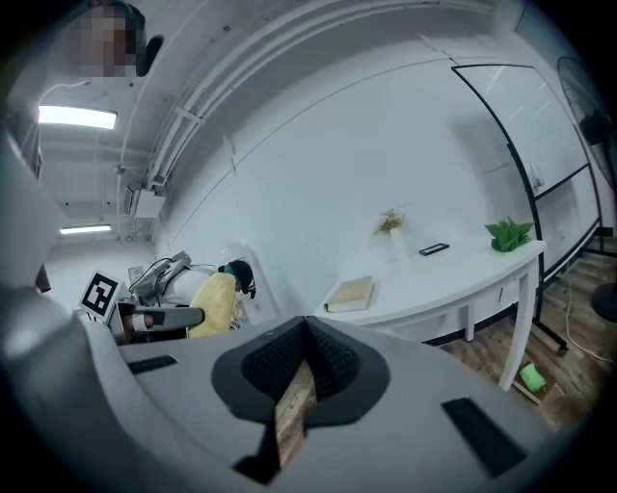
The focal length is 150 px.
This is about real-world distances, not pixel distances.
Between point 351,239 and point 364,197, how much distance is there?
306mm

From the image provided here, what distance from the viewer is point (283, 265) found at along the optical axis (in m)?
1.280

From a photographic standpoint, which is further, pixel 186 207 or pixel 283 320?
pixel 186 207

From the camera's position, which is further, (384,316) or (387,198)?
(387,198)

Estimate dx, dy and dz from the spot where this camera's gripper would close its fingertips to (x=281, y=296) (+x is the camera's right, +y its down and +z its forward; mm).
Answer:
(-236, 437, 1212)

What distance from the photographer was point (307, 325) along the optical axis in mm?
101

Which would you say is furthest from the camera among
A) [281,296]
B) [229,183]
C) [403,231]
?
[229,183]

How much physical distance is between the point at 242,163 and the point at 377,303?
1751 millimetres

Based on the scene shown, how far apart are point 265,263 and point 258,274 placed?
0.484ft

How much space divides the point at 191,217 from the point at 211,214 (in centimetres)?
68.8

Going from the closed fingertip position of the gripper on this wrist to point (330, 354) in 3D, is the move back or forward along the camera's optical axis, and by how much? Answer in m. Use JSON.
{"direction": "back", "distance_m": 0.033}

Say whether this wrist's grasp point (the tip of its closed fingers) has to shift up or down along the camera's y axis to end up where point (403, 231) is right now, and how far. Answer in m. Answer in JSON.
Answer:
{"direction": "up", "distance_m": 0.136}

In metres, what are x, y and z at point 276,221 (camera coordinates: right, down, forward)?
(-0.282, -0.198, 1.276)

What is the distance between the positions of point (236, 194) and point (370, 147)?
1380mm

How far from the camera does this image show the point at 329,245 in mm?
1088

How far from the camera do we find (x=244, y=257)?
1.343m

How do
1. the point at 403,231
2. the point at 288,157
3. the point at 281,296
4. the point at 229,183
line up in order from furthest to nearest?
the point at 229,183 > the point at 281,296 > the point at 288,157 > the point at 403,231

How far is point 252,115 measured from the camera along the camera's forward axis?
1.332 meters

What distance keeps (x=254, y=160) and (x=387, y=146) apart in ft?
4.008

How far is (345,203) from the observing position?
3.319ft

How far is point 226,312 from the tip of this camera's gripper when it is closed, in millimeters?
174

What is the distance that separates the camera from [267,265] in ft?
4.465

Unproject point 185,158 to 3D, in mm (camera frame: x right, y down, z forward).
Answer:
(-2226, -1564, 1967)

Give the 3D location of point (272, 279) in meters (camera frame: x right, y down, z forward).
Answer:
(-0.338, 0.340, 1.349)

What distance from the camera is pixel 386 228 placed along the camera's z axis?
2.789 feet

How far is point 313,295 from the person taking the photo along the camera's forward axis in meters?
1.177

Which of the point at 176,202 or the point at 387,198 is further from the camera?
the point at 176,202
